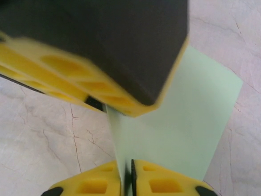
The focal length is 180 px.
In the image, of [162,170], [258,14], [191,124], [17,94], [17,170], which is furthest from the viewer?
[258,14]

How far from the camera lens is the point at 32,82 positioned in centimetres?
7.1

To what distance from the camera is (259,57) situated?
20.3 cm

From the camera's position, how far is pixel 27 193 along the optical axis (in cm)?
10.2

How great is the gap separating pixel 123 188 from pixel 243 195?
110 millimetres

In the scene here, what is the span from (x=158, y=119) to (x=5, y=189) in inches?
4.41

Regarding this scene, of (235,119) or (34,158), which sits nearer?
(34,158)

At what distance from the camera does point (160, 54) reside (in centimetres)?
4.7

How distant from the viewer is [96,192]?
2.73 inches

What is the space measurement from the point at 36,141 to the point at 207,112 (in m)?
0.138

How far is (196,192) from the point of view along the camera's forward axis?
0.058 meters

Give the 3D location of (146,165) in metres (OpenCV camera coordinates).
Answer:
(0.007, 0.031, 0.080)

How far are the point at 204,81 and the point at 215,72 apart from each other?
0.018 metres

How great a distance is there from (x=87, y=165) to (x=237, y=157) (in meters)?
0.120

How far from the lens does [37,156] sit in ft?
0.367

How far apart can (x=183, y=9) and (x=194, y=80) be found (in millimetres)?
120

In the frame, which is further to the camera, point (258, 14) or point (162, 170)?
point (258, 14)

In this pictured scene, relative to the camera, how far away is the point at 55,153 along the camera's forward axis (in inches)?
4.53

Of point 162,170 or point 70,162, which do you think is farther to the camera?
point 70,162

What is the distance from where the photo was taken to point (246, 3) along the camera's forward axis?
0.803 ft

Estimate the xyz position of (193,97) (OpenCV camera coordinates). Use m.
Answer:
(0.057, 0.000, 0.160)

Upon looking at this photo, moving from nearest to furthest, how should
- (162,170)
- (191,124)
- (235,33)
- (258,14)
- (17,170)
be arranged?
(162,170) < (17,170) < (191,124) < (235,33) < (258,14)

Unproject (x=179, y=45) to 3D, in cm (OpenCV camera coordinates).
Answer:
(1.6, -1.7, 5.8)
